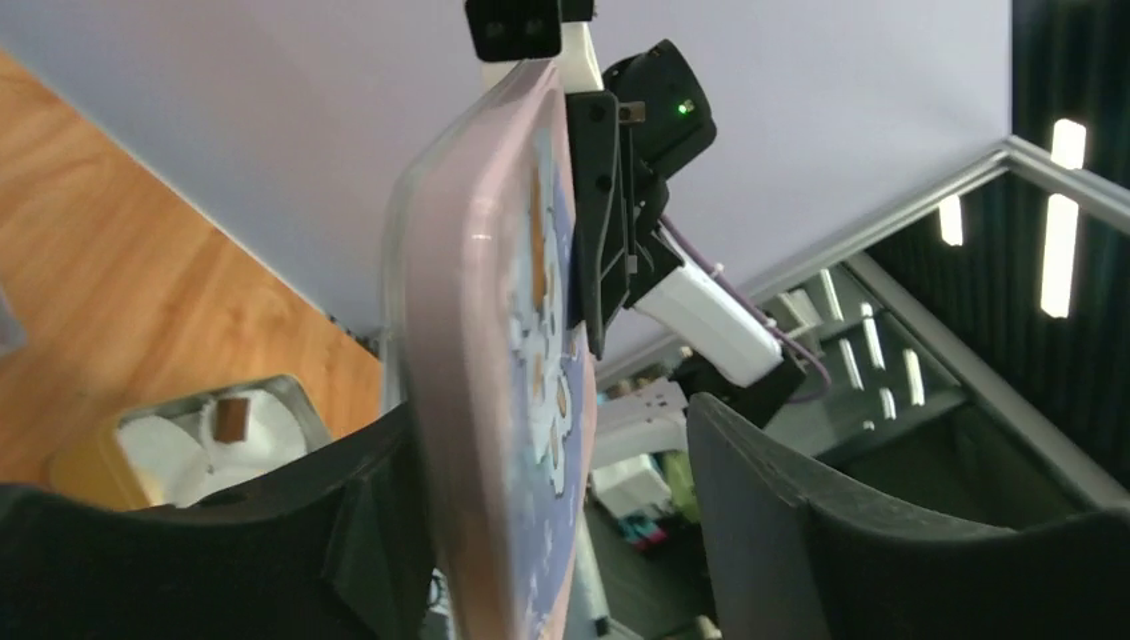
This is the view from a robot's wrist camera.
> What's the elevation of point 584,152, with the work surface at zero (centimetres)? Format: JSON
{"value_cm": 37.8}
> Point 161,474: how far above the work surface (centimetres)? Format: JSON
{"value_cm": 1.5}
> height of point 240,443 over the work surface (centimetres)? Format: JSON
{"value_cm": 1.7}
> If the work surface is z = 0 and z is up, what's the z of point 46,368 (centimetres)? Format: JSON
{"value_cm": 0.0}
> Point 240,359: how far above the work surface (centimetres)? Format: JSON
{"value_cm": 0.0}
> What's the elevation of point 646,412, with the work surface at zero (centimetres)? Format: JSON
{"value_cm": 29.9}
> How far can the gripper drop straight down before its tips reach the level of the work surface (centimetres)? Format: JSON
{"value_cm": 34.5}
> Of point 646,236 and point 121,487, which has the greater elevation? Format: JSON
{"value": "point 646,236"}
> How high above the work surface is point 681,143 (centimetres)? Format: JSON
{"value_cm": 43.3}
